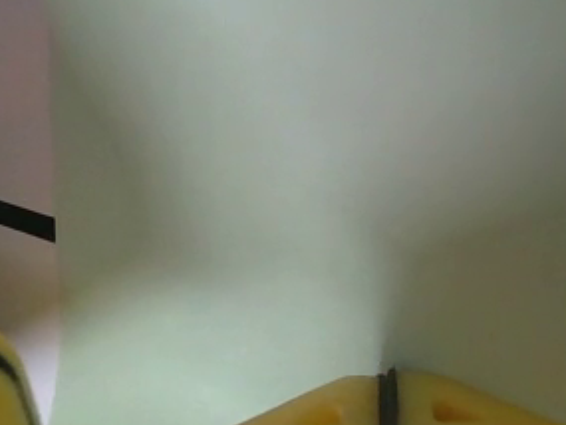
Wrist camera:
Query: i need the depth for the surface at (102, 418)
Reply in plain English.
Result: The scene depth at the surface at (102, 418) is 12.7 cm.
Query: i need the depth for the surface at (56, 263)
Reply in plain English.
Result: The scene depth at the surface at (56, 263) is 12.5 cm.
Query: i need the depth for the surface at (141, 378)
Reply in plain English.
Result: The scene depth at the surface at (141, 378) is 11.9 cm.
Query: i need the depth for the surface at (169, 187)
Reply in plain English.
Result: The scene depth at the surface at (169, 187) is 10.6 cm.
Query: i need the depth for the surface at (76, 277)
Reply in plain English.
Result: The scene depth at the surface at (76, 277) is 12.3 cm.
Query: i need the depth for the surface at (441, 100)
Reply in plain English.
Result: The scene depth at the surface at (441, 100) is 8.1 cm.
Query: For this image, determine the depth of the surface at (227, 362). Reply in plain English.
Result: The scene depth at the surface at (227, 362) is 10.9 cm.
